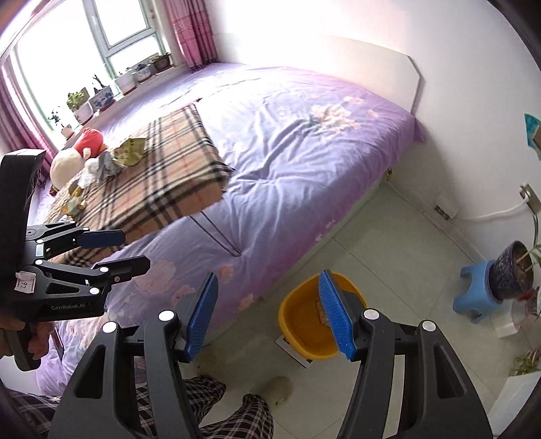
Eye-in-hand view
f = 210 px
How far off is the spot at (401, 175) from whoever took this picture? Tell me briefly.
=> 98.5 cm.
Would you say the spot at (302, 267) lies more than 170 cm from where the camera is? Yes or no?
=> No
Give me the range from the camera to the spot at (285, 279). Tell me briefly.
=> The spot at (285, 279) sits about 90.6 cm away.
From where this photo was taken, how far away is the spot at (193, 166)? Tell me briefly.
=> 26.0 cm or so.
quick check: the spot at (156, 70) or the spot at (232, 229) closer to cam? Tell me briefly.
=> That's the spot at (232, 229).
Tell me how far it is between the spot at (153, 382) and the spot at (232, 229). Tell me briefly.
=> My estimate is 48.4 cm.
